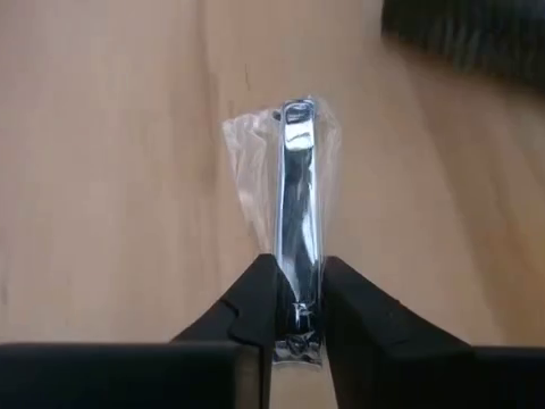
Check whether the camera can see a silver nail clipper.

Yep.

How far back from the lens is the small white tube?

I don't see the small white tube anywhere in the frame.

